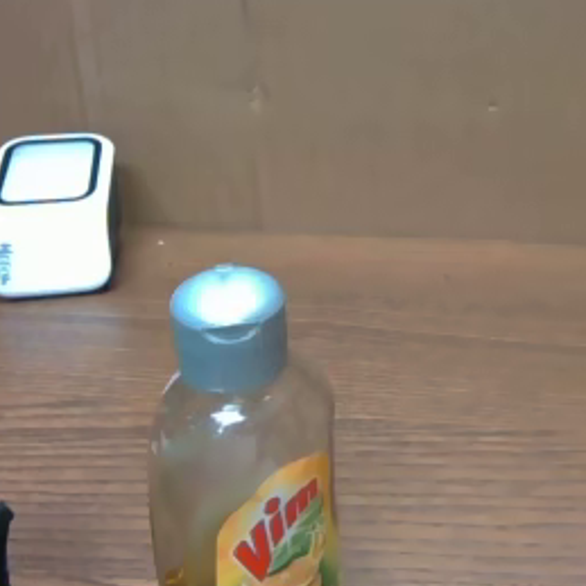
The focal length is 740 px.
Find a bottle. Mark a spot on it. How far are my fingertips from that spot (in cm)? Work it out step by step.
Where the fingertips would meet: at (392, 533), depth ≈ 9.5 cm
Bottle: at (243, 480), depth ≈ 20.5 cm
Forward = object depth − fingertip depth = 20.5 − 9.5 = 11.0 cm
Right of the fingertips ≈ -4.2 cm
Down from the fingertips ≈ 2.6 cm
Total distance = √(forward² + right² + down²) = √(11.0² + (-4.2)² + 2.6²) = 12.1 cm
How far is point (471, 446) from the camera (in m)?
0.389
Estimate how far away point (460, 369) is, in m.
0.454
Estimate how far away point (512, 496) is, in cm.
35.6
